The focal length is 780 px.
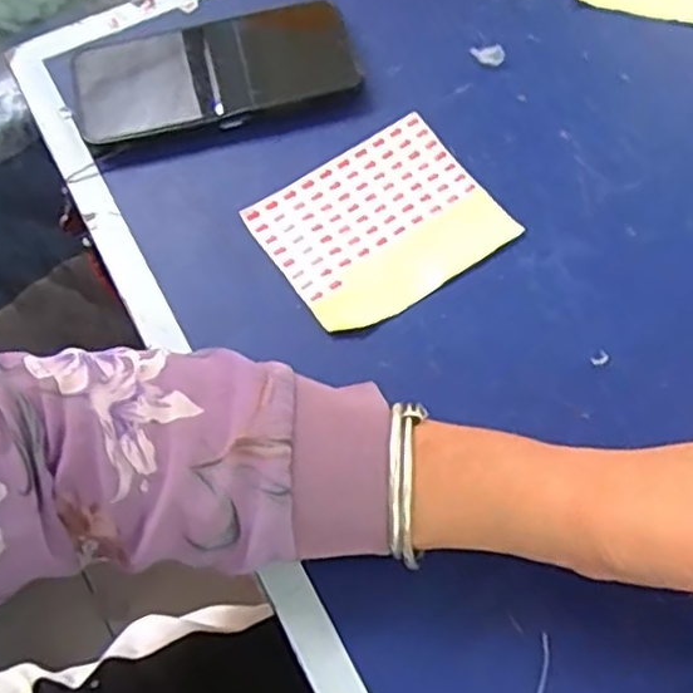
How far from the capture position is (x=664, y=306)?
15.87 inches

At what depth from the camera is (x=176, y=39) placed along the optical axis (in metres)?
0.477

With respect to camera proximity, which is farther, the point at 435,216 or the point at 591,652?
the point at 435,216

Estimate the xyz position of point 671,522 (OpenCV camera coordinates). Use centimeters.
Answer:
(11.1, 6.0, 26.7)

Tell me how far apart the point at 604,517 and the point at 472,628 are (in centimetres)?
9.1

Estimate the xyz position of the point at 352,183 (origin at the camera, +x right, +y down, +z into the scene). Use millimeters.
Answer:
(3, -92, 441)

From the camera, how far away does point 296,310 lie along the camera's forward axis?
0.406m

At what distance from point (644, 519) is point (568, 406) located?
0.115 metres

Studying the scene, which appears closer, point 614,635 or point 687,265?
point 614,635

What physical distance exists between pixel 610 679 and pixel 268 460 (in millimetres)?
175

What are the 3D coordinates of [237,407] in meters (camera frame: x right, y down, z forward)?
(-0.044, 0.025, 0.317)

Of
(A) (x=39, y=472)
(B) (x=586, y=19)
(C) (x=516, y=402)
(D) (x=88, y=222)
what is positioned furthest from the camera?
(B) (x=586, y=19)

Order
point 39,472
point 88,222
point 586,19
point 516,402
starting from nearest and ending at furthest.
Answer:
1. point 39,472
2. point 516,402
3. point 88,222
4. point 586,19

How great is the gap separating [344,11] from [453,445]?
31.6 cm

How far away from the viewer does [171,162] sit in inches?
17.82

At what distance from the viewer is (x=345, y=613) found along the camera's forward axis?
33.2 cm

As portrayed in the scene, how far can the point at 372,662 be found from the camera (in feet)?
1.080

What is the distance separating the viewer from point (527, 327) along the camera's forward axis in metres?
0.397

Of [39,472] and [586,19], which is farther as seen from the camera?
[586,19]

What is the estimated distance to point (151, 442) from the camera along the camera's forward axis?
0.313m

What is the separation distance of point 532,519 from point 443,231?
0.187 metres

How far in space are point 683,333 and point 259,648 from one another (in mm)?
282

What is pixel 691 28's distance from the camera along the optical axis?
0.488 m
